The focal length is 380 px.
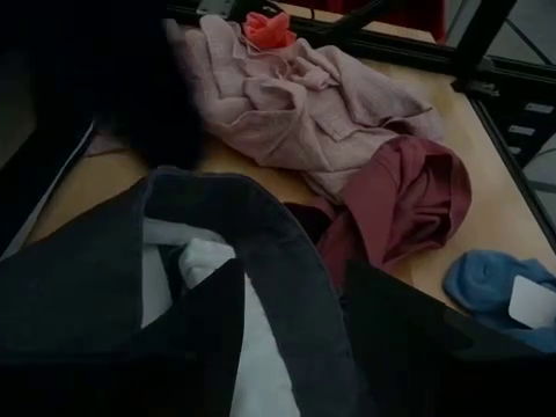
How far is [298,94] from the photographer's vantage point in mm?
358

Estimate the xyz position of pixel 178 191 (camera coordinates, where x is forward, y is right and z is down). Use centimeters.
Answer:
(19.5, -5.2, -0.9)

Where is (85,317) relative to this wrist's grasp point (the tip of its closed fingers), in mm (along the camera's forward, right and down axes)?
(27, -78, 21)

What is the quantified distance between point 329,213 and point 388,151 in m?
0.08

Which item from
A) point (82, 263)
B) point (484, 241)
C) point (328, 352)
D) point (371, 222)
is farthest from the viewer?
point (484, 241)

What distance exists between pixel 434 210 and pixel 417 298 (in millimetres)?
280

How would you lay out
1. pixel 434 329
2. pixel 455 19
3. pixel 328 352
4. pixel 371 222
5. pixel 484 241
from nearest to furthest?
pixel 434 329, pixel 328 352, pixel 371 222, pixel 484 241, pixel 455 19

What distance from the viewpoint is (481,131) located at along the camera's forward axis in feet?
1.76

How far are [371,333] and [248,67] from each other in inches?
15.36

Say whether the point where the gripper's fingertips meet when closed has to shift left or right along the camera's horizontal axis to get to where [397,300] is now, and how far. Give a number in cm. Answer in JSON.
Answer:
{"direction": "right", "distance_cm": 1.9}

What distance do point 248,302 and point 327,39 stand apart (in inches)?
21.98

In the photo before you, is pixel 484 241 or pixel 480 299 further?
pixel 484 241

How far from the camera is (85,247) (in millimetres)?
142

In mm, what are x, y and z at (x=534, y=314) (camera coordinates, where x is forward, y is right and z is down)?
(283, 190, 79)

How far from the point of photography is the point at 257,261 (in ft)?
0.69

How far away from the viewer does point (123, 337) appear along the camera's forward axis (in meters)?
0.14

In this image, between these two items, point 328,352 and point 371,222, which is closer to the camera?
point 328,352

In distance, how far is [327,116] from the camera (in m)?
0.40

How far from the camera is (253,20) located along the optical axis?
0.48m

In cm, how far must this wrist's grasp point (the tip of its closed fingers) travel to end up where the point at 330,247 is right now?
17.7

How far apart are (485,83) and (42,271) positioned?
28.20 inches

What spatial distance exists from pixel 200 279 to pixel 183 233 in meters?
0.04

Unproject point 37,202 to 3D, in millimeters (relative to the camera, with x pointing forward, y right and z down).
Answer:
(288, -191, -5)

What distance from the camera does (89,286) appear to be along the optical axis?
0.14 metres

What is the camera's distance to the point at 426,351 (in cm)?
6.4

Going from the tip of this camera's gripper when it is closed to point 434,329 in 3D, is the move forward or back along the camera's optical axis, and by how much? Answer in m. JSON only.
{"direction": "back", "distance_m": 0.043}

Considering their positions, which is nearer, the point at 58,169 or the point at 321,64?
the point at 58,169
